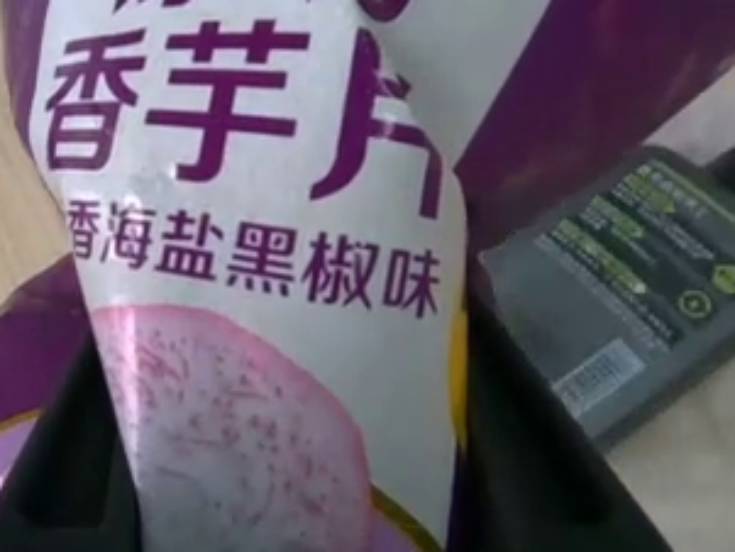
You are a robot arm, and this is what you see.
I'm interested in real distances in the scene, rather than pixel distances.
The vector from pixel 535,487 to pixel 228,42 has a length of 0.05 meters.
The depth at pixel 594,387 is 0.23 meters.
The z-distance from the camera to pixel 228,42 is 0.08 meters.
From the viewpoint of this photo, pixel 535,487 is 0.08 meters away.
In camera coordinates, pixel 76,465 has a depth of 0.08 meters.
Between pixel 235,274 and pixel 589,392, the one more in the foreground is pixel 235,274.
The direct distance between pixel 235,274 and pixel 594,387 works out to 0.17 meters.
